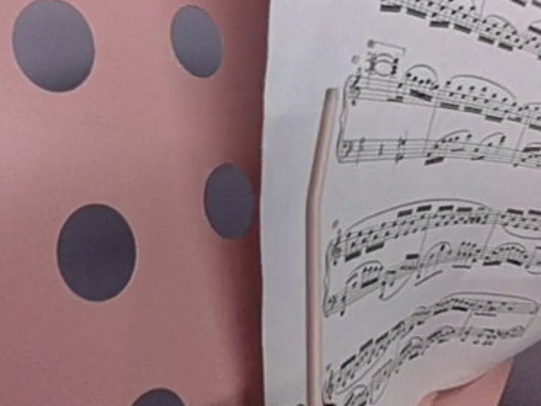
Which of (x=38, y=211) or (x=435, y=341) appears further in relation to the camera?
(x=435, y=341)

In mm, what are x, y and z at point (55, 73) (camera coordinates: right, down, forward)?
(-46, -27, 96)

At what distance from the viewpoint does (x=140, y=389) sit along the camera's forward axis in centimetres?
10.9

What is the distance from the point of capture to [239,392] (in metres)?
0.133

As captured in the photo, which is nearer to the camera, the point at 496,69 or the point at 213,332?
the point at 213,332

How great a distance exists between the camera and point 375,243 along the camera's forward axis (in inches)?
6.57

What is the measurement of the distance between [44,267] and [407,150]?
114 millimetres

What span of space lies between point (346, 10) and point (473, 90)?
64mm

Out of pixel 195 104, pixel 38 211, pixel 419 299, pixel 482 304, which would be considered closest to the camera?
pixel 38 211

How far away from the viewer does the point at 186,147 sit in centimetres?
12.3

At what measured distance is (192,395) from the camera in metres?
0.120

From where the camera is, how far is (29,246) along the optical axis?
0.091 meters

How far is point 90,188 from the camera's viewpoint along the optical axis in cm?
10.2

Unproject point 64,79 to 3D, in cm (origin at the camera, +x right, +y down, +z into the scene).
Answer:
(-4.4, -2.6, 9.8)

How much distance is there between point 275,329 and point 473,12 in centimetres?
11.4

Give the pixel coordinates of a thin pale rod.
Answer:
(317, 256)

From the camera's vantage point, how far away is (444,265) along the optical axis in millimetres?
198

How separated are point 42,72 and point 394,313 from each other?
0.153 metres
